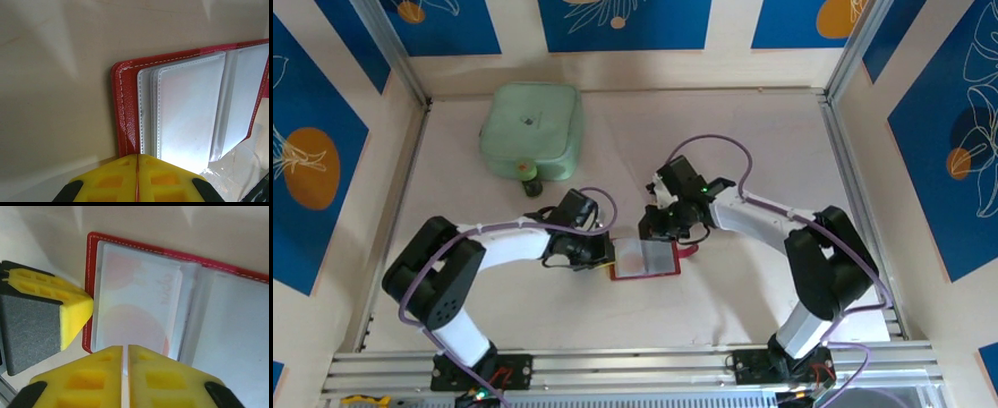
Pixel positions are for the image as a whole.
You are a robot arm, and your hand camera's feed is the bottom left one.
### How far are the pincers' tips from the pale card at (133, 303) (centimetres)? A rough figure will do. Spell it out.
six centimetres

